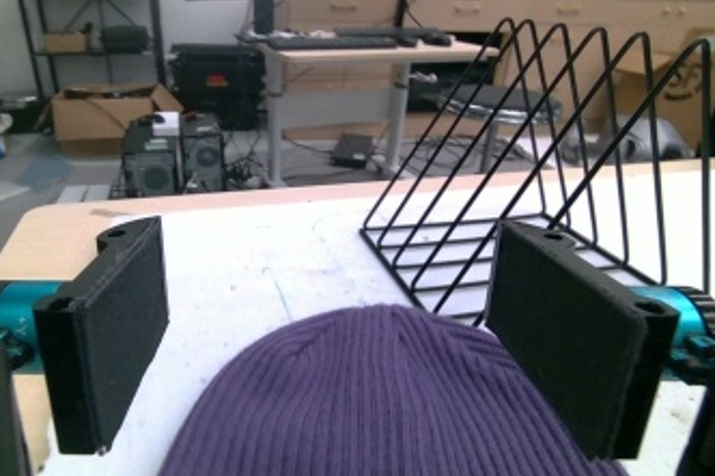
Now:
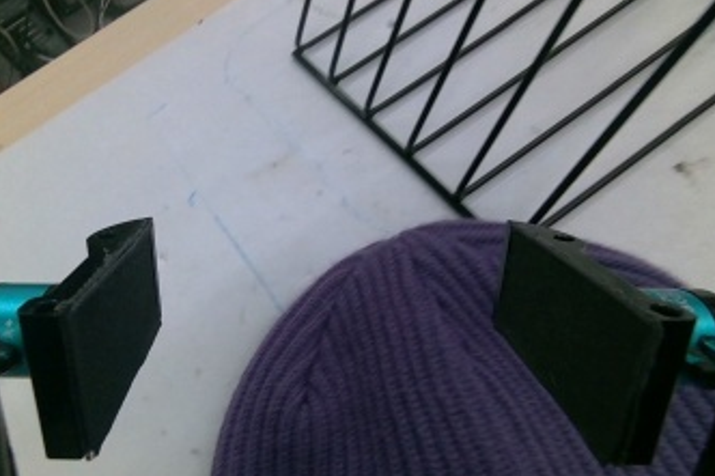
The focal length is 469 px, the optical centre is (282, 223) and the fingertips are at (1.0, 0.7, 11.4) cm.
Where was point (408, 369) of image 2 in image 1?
[369, 370]
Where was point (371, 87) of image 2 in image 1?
[394, 257]
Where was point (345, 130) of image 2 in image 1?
[376, 271]
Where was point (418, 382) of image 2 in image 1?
[375, 379]
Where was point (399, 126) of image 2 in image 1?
[408, 278]
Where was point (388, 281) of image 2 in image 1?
[373, 319]
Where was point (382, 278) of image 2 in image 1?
[370, 317]
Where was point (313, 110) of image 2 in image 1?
[361, 257]
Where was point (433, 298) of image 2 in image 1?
[398, 334]
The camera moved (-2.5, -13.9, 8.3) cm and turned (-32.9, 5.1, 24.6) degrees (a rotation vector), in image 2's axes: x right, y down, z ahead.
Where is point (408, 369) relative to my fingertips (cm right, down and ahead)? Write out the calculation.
Match in image 1: (369, 370)
Lens distortion: small
With the camera's turn undone = (369, 370) rotated by (32.9, -5.1, -24.6) degrees = (322, 60)
Parallax in y = 60 − 369 = -309 px
Pixels from centre = 60 − 223 = -163 px
Depth = (focal length × move down − pixels from centre × move ahead) / parallax = (469 × (-13.9) − (-163) × 8.3) / (-309) = (-6519.1 − (-1352.9)) / (-309) = -5166.2 / (-309) = 16.7 cm
Right of the camera = (x − centre x) × depth / focal length = (408 − 282) × 16.7 / 469 = 4.5 cm
Down from the camera = (y − centre y) × depth / focal length = (369 − 223) × 16.7 / 469 = 5.2 cm
Offset = (right, down, depth) − fingertips = (4.5, 5.2, 16.7) − (1.0, 0.7, 11.4) = (3.5, 4.5, 5.3) cm
Between the fingers? no
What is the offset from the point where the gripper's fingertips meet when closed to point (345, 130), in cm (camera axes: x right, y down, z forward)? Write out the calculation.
Match in image 1: (376, 271)
Lens distortion: small
With the camera's turn undone = (376, 271) rotated by (32.9, -5.1, -24.6) degrees = (293, -49)
Parallax in y = -49 − 130 = -179 px
Pixels from centre = -49 − 223 = -272 px
Depth = (focal length × move down − pixels from centre × move ahead) / parallax = (469 × (-13.9) − (-272) × 8.3) / (-179) = (-6519.1 − (-2257.6)) / (-179) = -4261.5 / (-179) = 23.8 cm
Right of the camera = (x − centre x) × depth / focal length = (345 − 282) × 23.8 / 469 = 3.2 cm
Down from the camera = (y − centre y) × depth / focal length = (130 − 223) × 23.8 / 469 = -4.7 cm
Offset = (right, down, depth) − fingertips = (3.2, -4.7, 23.8) − (1.0, 0.7, 11.4) = (2.2, -5.4, 12.4) cm
Between the fingers? no
